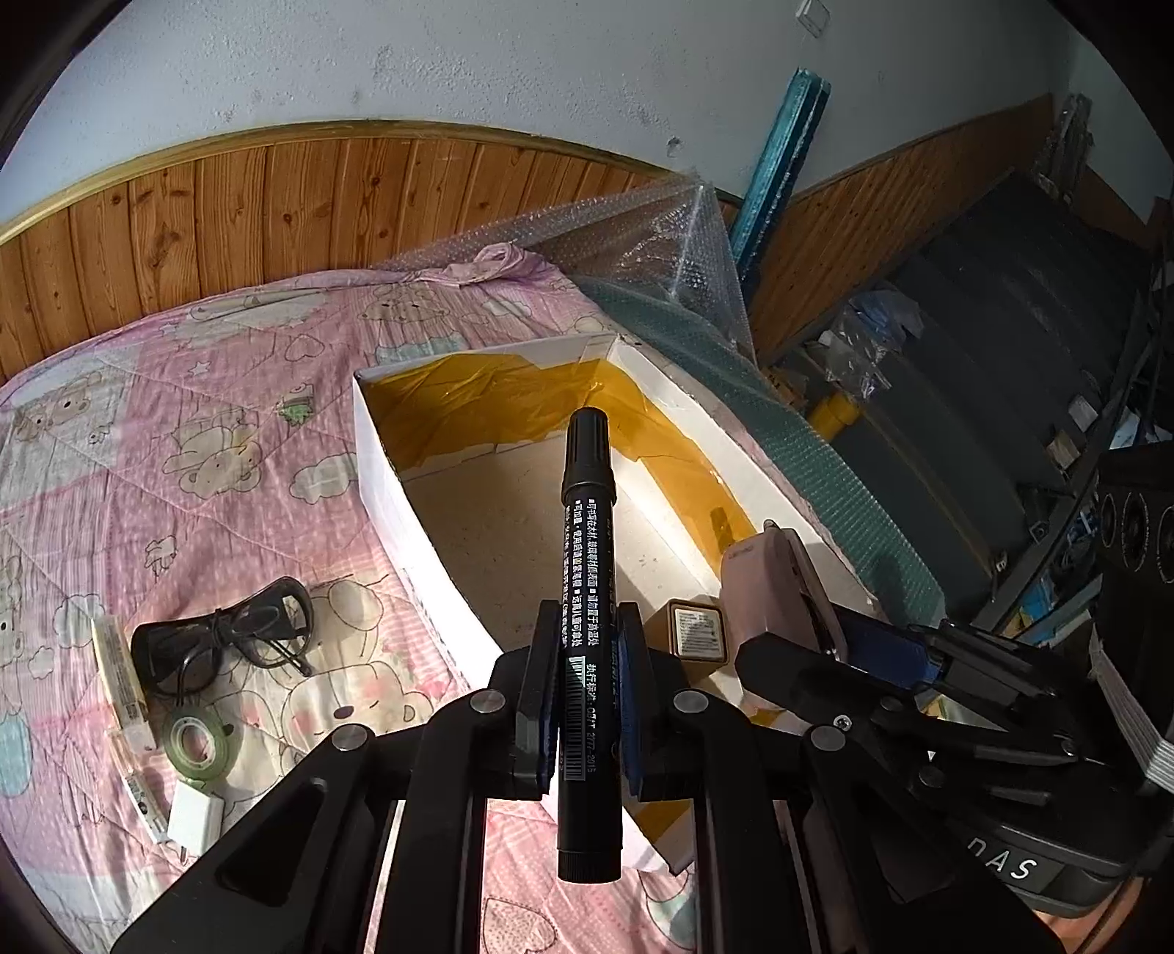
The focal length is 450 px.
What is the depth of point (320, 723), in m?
0.214
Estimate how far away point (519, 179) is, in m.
0.518
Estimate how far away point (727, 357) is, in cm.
69.7
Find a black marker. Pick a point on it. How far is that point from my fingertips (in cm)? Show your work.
Where the fingertips would meet: at (586, 615), depth ≈ 13.1 cm
Black marker: at (588, 770), depth ≈ 8.6 cm
Forward = object depth − fingertip depth = 8.6 − 13.1 = -4.5 cm
Right of the fingertips ≈ 0.1 cm
Down from the fingertips ≈ 2.5 cm
Distance = √(forward² + right² + down²) = √((-4.5)² + 0.1² + 2.5²) = 5.1 cm
